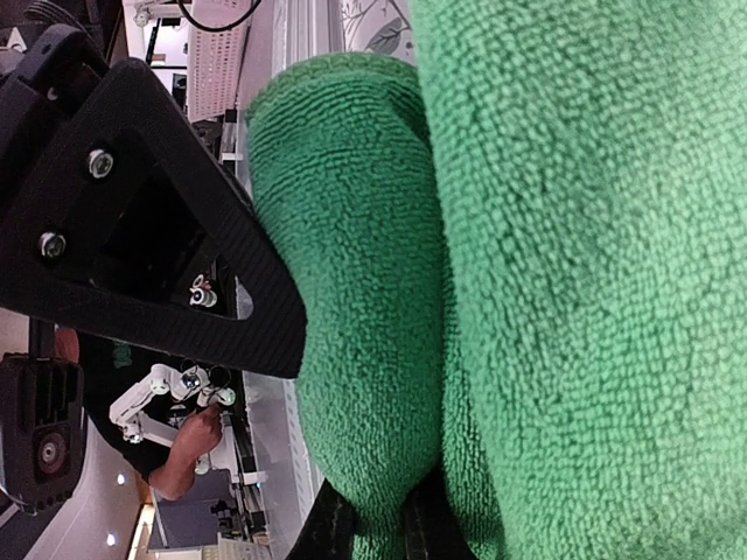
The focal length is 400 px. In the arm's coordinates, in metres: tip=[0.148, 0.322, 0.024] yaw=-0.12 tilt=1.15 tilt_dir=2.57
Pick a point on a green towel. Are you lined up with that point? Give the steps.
Green towel: pixel (585, 362)
Spot straight below the gripper: (453, 458)
Error right in the picture: about 0.046 m
Error up in the picture: about 0.039 m
Picture right, in the arm's axes = (cos(yaw), sin(yaw)) = (cos(-0.12), sin(-0.12)) = (0.993, -0.120)
Picture up, in the arm's axes = (-sin(yaw), cos(yaw)) = (0.120, 0.993)
Move = error right * picture right + error up * picture up = 0.046 * (0.993, -0.120) + 0.039 * (0.120, 0.993) = (0.050, 0.033) m
New position = tip + move = (0.148, 0.322) + (0.050, 0.033) = (0.198, 0.355) m
Distance to move = sqrt(0.050^2 + 0.033^2) = 0.060 m
Lined up (within 0.02 m)? 0.060 >= 0.02, so no
